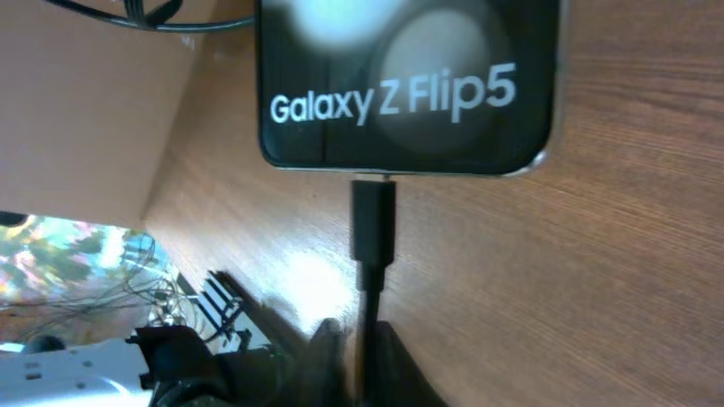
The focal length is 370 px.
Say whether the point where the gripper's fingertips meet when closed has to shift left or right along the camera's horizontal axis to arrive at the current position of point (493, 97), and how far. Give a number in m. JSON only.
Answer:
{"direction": "right", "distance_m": 0.023}

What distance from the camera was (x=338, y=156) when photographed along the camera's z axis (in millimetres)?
81

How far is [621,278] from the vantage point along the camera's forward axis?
0.239 metres

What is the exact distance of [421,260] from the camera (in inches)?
13.20

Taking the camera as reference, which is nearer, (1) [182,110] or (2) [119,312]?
(1) [182,110]

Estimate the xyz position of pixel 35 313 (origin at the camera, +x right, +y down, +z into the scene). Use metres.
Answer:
(-1.720, 0.594, 1.936)

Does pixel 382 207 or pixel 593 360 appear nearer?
pixel 382 207

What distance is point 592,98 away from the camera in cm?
27.0

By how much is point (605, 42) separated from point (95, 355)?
17.59 inches

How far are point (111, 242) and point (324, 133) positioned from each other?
97.34 inches

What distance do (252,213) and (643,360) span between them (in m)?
0.445

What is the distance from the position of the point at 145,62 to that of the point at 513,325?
2.503ft

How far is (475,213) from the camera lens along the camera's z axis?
0.310 meters

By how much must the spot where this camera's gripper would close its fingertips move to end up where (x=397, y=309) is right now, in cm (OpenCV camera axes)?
(3.6, 6.5, 24.6)

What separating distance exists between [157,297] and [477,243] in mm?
2498

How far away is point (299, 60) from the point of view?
3.32 inches

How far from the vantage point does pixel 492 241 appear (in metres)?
0.297

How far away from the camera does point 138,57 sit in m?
0.686

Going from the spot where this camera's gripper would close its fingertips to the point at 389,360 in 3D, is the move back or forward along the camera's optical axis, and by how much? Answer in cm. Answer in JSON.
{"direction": "back", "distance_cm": 2.5}

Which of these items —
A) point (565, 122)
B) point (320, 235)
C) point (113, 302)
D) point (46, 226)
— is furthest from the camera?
point (113, 302)

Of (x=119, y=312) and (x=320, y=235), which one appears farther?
(x=119, y=312)

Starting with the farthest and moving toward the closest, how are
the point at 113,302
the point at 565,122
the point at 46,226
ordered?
the point at 113,302, the point at 46,226, the point at 565,122

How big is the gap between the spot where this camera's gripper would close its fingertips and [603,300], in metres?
0.223

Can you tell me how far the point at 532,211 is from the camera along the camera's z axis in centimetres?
28.2

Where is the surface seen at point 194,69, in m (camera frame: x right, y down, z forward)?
(-0.338, -0.273, 0.750)

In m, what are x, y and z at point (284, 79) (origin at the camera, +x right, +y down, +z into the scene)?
(-0.018, -0.029, 0.087)

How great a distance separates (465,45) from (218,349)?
47.6 cm
